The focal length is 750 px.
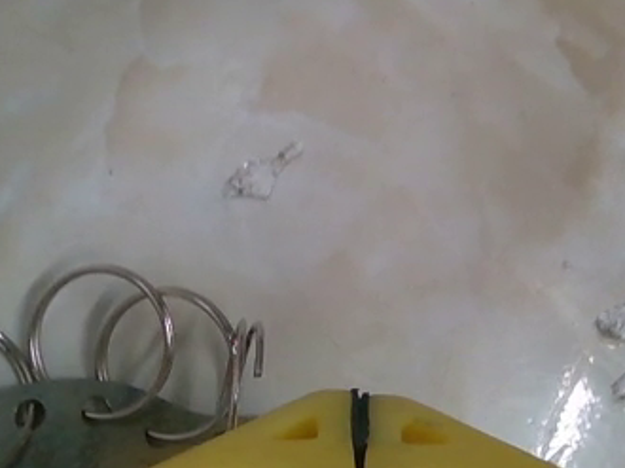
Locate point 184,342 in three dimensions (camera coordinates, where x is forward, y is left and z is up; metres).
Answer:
(0.122, 0.020, -0.017)

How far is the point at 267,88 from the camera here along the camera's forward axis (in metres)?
0.138

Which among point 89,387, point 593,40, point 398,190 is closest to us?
point 89,387

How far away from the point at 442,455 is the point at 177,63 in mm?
88

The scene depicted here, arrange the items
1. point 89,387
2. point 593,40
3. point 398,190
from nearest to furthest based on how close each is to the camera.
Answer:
point 89,387
point 398,190
point 593,40

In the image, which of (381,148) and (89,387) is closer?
(89,387)

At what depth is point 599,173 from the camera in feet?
0.486

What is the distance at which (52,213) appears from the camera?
12.3 cm

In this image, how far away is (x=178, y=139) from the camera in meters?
0.131

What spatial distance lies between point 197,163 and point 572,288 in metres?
0.073

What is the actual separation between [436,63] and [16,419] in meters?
0.098

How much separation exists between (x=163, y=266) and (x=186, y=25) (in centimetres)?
4.6

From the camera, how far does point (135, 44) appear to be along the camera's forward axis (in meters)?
0.134

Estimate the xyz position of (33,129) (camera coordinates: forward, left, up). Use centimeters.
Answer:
(12.6, 4.7, 1.8)

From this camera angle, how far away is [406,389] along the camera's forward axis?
0.128 meters

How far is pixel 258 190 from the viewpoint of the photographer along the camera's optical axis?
0.132 metres

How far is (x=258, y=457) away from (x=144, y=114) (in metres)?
0.073

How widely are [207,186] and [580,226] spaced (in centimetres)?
7.2

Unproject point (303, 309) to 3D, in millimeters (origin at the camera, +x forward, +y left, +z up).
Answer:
(128, 1, -13)

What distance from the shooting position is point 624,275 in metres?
0.143

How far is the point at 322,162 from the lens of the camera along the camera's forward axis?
0.445 ft

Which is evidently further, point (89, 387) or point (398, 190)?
point (398, 190)

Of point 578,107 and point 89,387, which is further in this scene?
point 578,107
